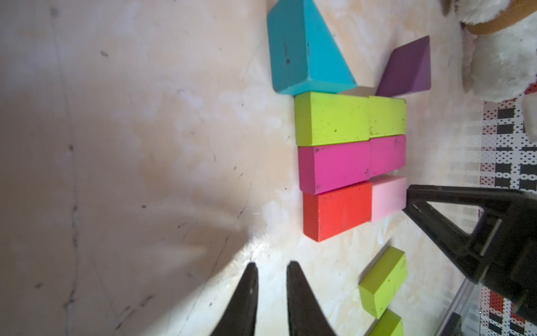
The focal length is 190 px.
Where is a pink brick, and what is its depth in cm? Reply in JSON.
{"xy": [332, 166], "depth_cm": 12.2}
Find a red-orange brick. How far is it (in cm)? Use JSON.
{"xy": [336, 210], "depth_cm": 12.8}
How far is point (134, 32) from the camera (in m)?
0.075
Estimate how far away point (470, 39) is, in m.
0.306
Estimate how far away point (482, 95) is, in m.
0.289
